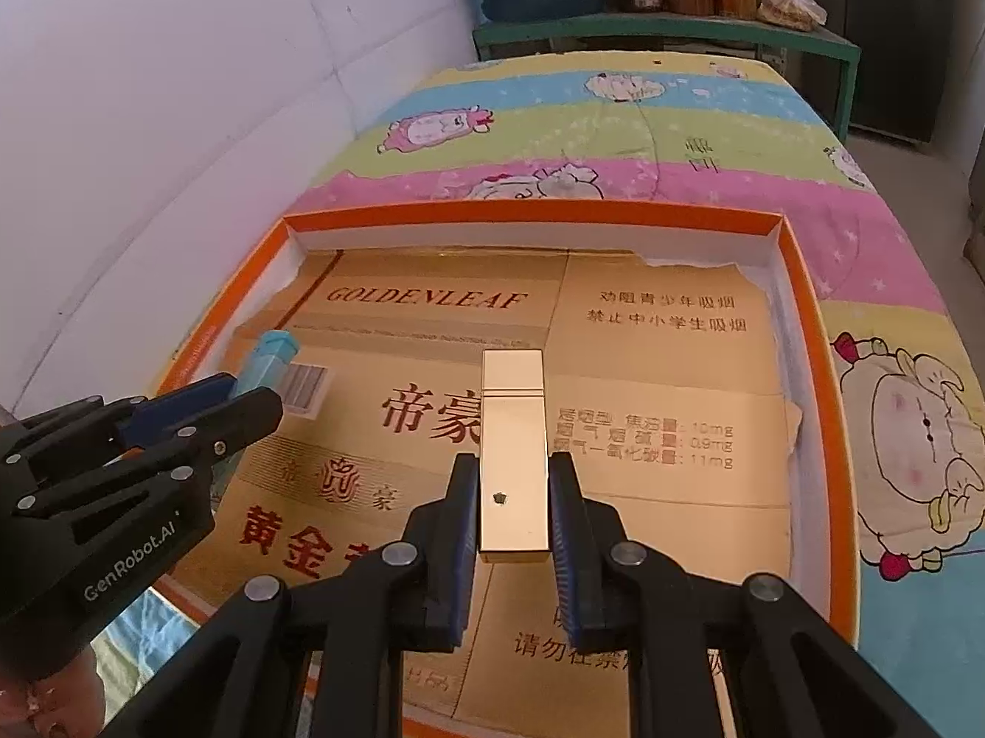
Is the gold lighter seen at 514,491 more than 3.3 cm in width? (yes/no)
No
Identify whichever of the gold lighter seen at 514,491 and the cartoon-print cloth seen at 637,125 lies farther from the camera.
The cartoon-print cloth
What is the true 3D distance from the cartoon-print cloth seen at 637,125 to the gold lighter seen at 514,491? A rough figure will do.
About 34 cm
